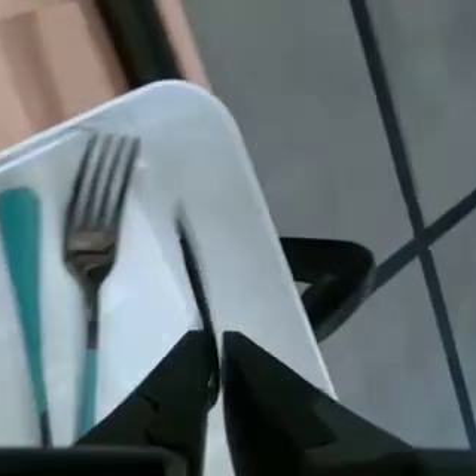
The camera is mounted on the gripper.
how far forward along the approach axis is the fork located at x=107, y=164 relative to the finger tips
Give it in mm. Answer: 123 millimetres
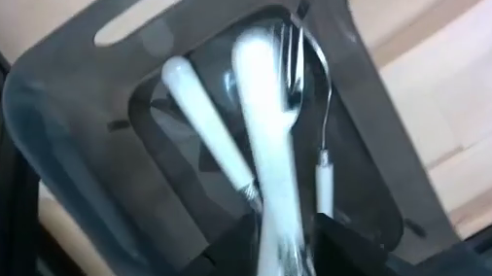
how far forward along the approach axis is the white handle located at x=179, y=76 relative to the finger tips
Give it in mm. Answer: 93 millimetres
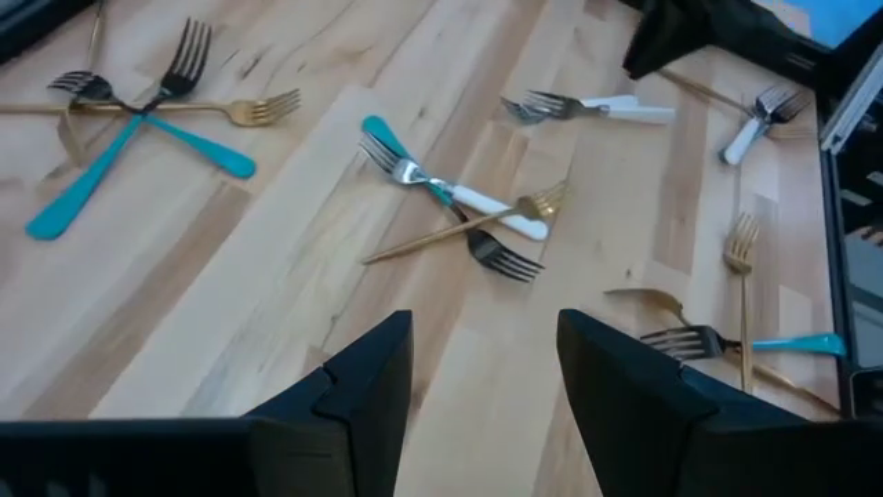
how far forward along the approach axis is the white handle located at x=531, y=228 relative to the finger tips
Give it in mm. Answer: 262 millimetres
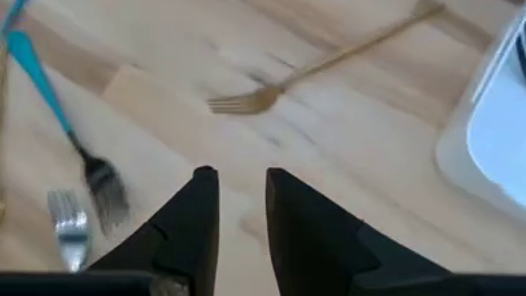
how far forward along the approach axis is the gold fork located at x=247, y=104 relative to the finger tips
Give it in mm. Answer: 214 millimetres
